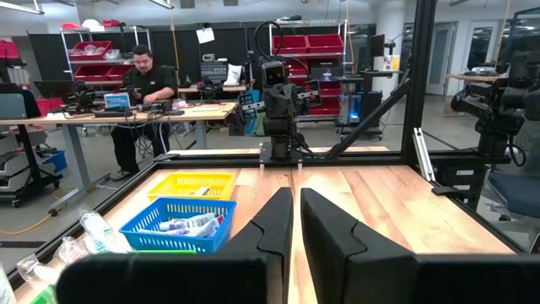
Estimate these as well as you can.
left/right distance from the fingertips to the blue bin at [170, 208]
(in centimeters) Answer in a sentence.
To be in line with the blue bin at [170, 208], the fingertips should slide 20.0cm to the left.
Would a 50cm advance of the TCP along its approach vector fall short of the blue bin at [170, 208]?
No
